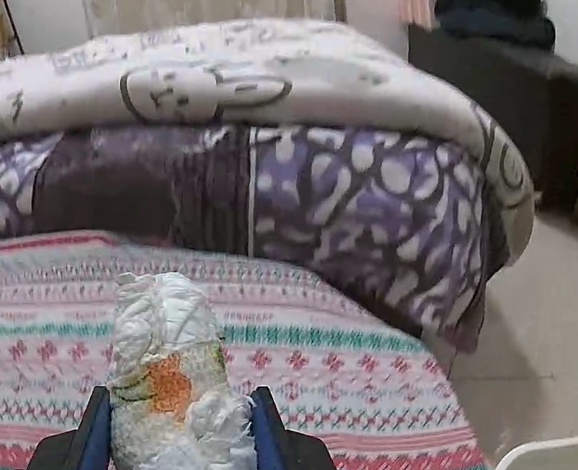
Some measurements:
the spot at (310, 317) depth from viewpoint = 14.7 inches.
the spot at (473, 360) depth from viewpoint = 26.6 inches.
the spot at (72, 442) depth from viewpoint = 3.0 inches.
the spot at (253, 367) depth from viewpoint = 12.5 inches.
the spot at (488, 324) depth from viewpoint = 29.5 inches.
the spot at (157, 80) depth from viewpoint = 20.4 inches.
